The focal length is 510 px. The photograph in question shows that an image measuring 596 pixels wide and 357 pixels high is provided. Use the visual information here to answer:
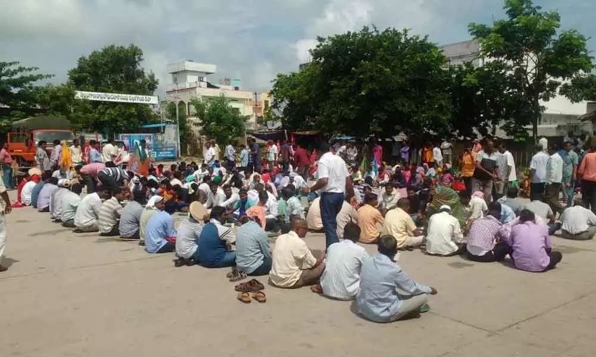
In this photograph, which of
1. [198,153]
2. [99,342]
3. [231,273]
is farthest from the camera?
[198,153]

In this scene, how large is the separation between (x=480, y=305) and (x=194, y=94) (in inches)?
1997

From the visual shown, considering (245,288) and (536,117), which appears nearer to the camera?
(245,288)

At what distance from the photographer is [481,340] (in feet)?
15.5

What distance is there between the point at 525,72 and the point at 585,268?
616 inches

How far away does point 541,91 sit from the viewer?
21016 mm

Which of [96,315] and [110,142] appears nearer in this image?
[96,315]

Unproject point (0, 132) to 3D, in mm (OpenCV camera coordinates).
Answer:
(-16500, -2527, 28031)

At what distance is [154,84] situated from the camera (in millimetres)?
45688

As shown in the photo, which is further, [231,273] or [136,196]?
[136,196]

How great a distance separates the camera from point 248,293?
620 cm

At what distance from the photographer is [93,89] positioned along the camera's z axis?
43094 millimetres

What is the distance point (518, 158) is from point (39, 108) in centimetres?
2802

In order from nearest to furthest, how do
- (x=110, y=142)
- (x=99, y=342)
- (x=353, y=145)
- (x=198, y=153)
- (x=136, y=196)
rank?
(x=99, y=342) < (x=136, y=196) < (x=110, y=142) < (x=353, y=145) < (x=198, y=153)

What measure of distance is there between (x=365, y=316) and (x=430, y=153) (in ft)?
56.2

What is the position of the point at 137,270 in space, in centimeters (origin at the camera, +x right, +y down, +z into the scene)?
(-238, 137, 753)

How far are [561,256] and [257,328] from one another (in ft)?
15.3

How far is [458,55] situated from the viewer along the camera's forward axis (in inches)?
1379

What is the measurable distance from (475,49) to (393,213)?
2847cm

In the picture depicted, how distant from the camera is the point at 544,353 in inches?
174

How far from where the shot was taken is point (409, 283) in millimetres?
5156

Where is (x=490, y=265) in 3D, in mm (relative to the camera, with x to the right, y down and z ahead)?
(2841, 1278, 7453)

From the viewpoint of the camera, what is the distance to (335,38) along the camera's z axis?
82.7ft
